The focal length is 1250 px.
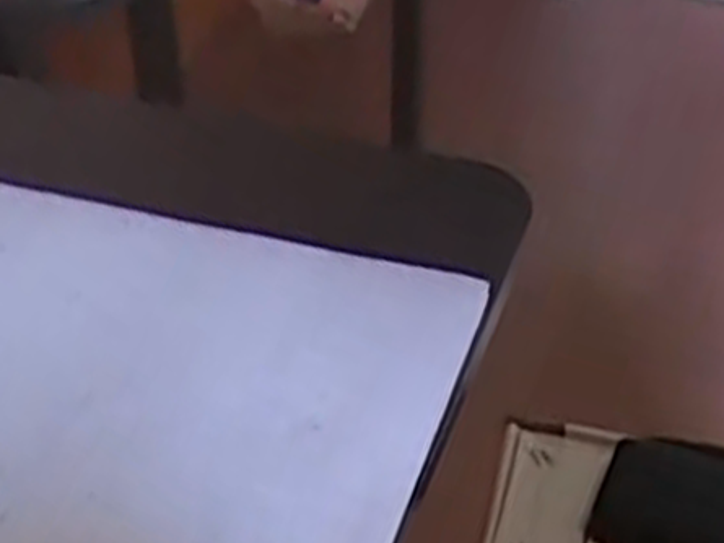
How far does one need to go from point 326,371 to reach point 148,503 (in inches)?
2.95

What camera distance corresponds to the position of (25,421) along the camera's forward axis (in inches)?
15.74

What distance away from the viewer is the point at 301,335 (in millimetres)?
423

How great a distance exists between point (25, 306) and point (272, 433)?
4.36 inches

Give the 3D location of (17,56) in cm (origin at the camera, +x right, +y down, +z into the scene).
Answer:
(-18.2, -11.4, 65.9)

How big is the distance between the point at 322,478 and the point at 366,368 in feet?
0.16

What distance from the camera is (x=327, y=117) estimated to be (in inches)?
54.70

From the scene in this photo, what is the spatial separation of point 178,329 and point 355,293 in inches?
2.47

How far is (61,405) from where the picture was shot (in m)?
0.41

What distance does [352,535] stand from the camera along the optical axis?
36.0cm

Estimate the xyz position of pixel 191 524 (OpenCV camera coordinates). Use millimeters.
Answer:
(-51, 76, 368)

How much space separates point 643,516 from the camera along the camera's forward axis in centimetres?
73.6

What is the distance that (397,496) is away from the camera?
1.207 feet

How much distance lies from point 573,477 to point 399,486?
0.44 metres

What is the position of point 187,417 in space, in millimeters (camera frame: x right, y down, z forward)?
(-57, 47, 403)

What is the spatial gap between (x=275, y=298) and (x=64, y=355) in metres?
0.08

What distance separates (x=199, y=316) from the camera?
1.414ft

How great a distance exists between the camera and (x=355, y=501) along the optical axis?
0.37 m
